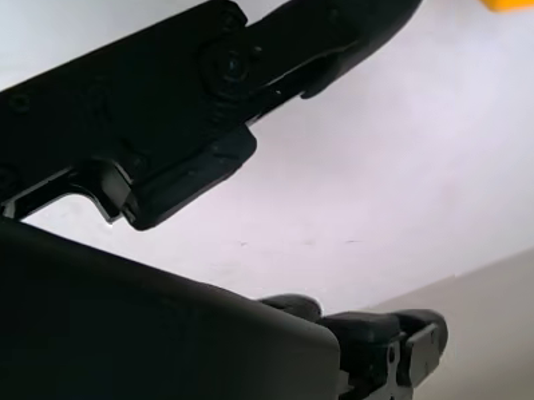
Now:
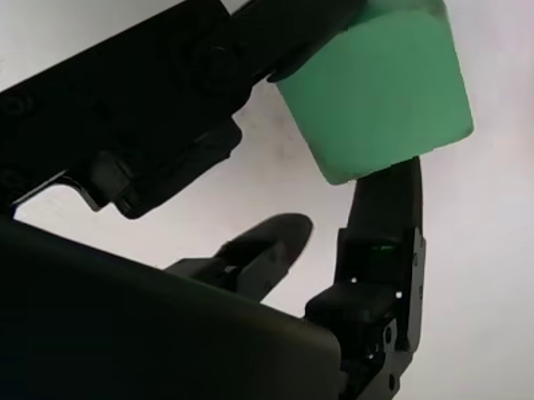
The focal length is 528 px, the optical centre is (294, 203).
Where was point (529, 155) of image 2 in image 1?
[428, 10]
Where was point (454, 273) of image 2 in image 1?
[401, 139]
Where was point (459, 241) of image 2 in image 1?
[396, 105]
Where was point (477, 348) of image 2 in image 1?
[443, 211]
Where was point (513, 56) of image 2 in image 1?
out of view
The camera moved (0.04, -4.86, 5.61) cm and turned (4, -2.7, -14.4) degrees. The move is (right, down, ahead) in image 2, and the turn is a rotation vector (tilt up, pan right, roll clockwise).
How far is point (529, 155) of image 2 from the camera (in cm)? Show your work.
In image 1: (428, 10)
Lens distortion: small
With the camera's turn undone = (428, 10) rotated by (-4, 2.7, 14.4) degrees = (491, 90)
Parallax in y = 90 − 155 = -65 px
Pixels from centre = 90 − 203 = -113 px
Depth = (focal length × move down − pixels from centre × move ahead) / parallax = (528 × (-4.86) − (-113) × 5.61) / (-65) = (-2566.08 − (-633.93)) / (-65) = -1932.15 / (-65) = 29.7 cm
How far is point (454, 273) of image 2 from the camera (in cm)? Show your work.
In image 1: (401, 139)
Lens distortion: small
With the camera's turn undone = (401, 139) rotated by (-4, 2.7, 14.4) degrees = (435, 207)
Parallax in y = 207 − 273 = -66 px
Pixels from centre = 207 − 203 = 4 px
Depth = (focal length × move down − pixels from centre × move ahead) / parallax = (528 × (-4.86) − 4 × 5.61) / (-66) = (-2566.08 − 22.44) / (-66) = -2588.52 / (-66) = 39.2 cm
